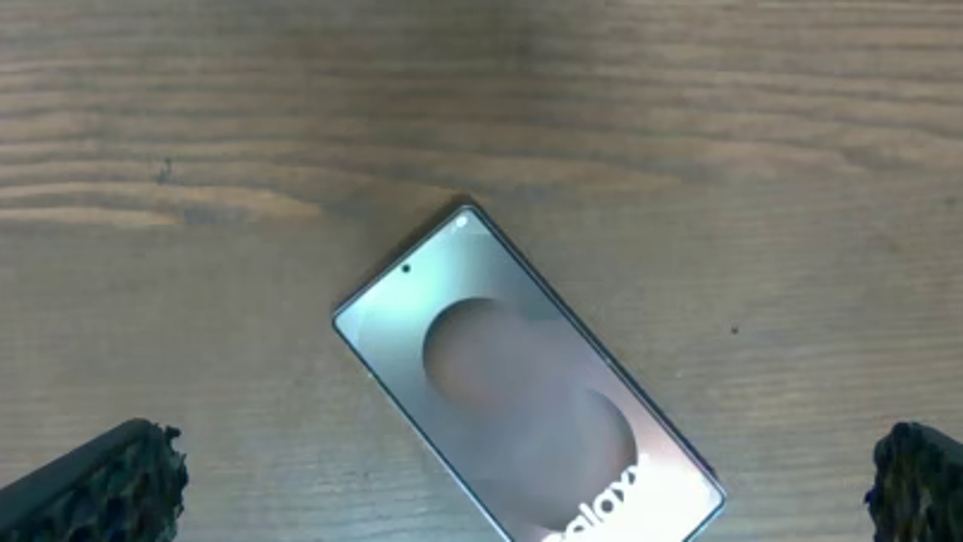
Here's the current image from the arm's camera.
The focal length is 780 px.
Prompt: To get my fingers lined up with the phone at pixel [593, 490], which way and how far do I move sideways? Give it in m. Leave out the unit. Count right as positive.
Response: 0.024

Prompt: Going 0.08 metres along the direction the fingers point: short of the phone still? Write 1 for yes and 0 for no.
Response: 1

